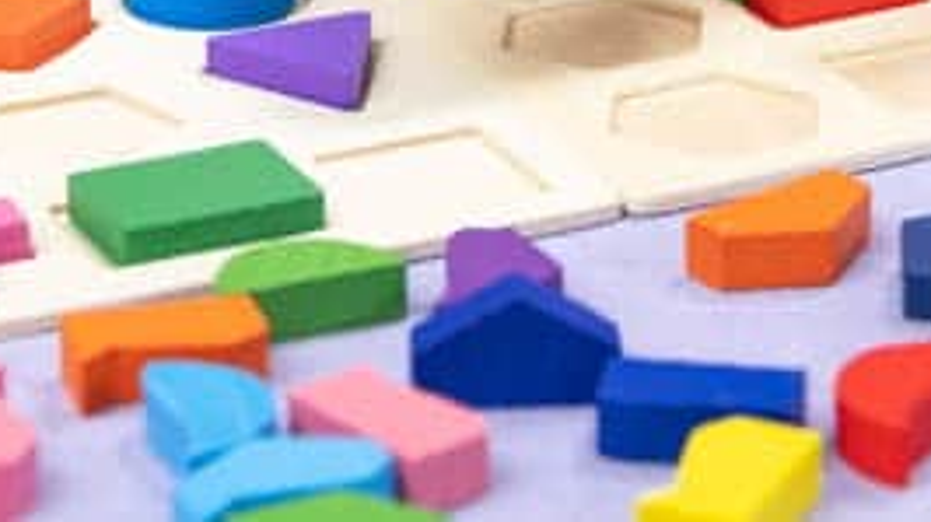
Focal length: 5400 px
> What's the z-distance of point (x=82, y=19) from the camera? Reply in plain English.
Relative to the camera, point (x=82, y=19) sits at a depth of 138 centimetres.
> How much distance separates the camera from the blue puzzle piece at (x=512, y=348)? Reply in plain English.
The picture puts the blue puzzle piece at (x=512, y=348) at a depth of 117 centimetres.
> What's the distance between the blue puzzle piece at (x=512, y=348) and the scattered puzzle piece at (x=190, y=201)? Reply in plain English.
The distance from the blue puzzle piece at (x=512, y=348) to the scattered puzzle piece at (x=190, y=201) is 11 centimetres.
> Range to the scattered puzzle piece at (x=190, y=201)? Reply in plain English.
Relative to the camera, the scattered puzzle piece at (x=190, y=201) sits at a depth of 124 centimetres.
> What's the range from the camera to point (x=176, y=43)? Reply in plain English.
In camera coordinates, point (x=176, y=43) has a depth of 138 centimetres.
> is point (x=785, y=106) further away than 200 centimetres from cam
no
